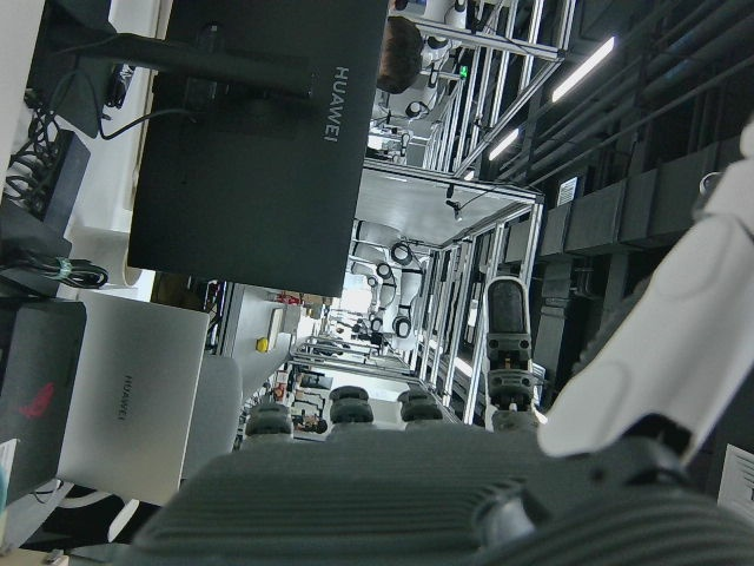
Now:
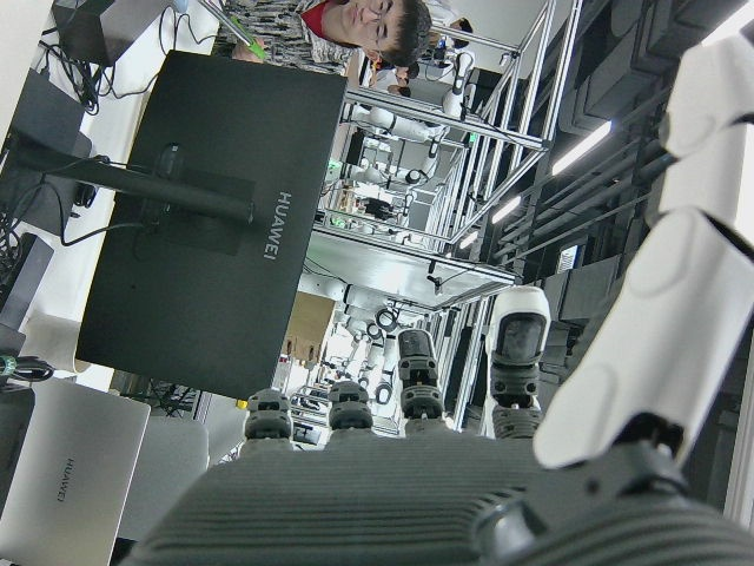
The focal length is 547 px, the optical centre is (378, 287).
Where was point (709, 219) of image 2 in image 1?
moved
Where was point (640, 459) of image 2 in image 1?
on the gripper
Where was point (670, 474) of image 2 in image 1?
on the gripper
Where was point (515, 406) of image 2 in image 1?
on the gripper
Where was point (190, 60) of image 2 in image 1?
out of view
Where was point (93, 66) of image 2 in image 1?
out of view
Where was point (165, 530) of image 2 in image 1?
on the gripper
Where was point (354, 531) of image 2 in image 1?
moved
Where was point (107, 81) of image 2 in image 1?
out of view
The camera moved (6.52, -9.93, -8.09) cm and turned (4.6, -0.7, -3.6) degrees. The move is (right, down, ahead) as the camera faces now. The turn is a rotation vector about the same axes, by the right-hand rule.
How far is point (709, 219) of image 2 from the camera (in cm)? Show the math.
Match in image 1: it moved, so can't triangulate
Estimated depth ≈ 9.6 cm
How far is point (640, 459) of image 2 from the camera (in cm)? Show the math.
Match in image 1: it moves with the camera, so can't triangulate
Estimated depth ≈ 8.5 cm
